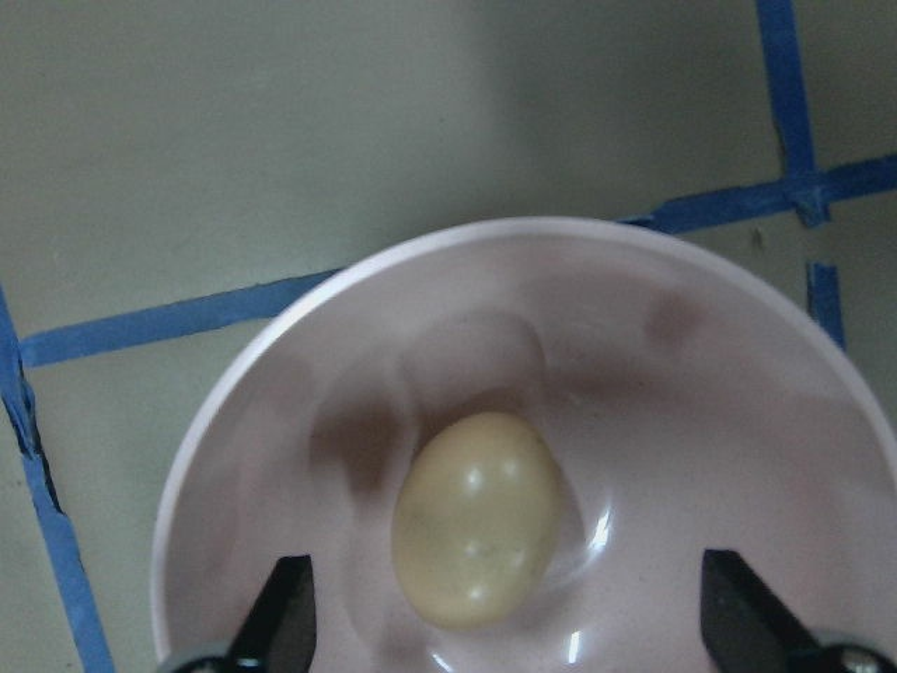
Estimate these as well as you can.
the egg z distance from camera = 6.4 inches
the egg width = 1.7 inches
